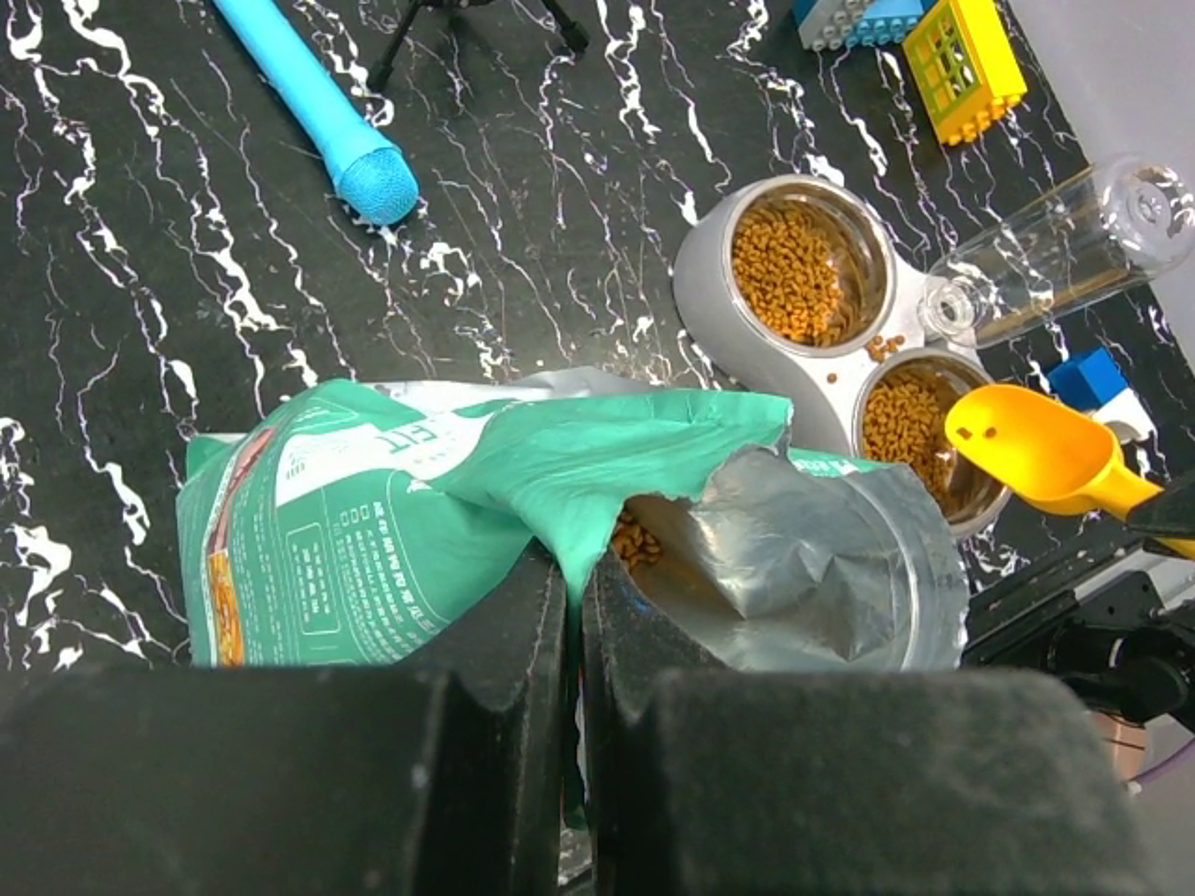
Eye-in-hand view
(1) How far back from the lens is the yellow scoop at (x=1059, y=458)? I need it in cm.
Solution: Around 43.5 cm.
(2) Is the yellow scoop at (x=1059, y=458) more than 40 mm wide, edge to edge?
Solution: Yes
